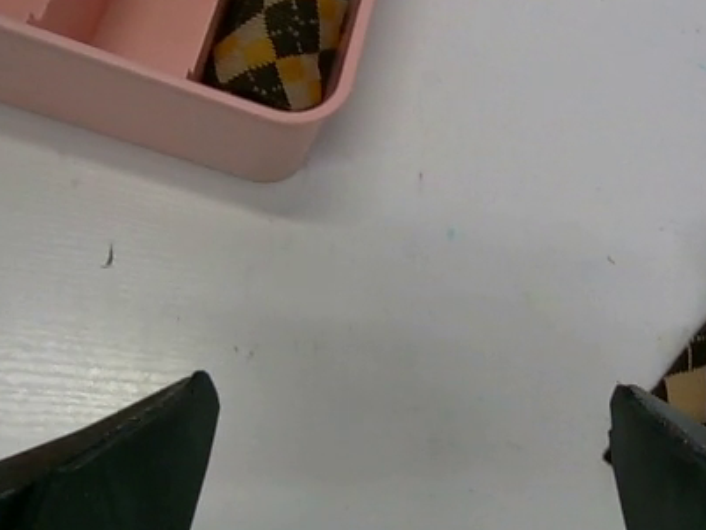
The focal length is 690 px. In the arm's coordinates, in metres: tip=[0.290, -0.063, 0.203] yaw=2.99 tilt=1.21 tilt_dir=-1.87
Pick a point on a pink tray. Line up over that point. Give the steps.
Pink tray: at (67, 4)
Where the gripper would land: (280, 466)
Gap right in the image ≈ -0.116 m
Gap up in the image ≈ 0.195 m
Image right, in the arm's axes = (cos(yaw), sin(yaw)) = (cos(2.99), sin(2.99)) = (-0.989, 0.151)
Image up, in the arm's axes = (-sin(yaw), cos(yaw)) = (-0.151, -0.989)
Move = gap right * image right + gap up * image up = -0.116 * (-0.989, 0.151) + 0.195 * (-0.151, -0.989) = (0.085, -0.210) m
Target = tip + move = (0.290, -0.063) + (0.085, -0.210) = (0.375, -0.273) m
Length of the move = sqrt(0.085^2 + (-0.210)^2) = 0.227 m
Lined up already (within 0.02 m)? 0.227 >= 0.02, so no
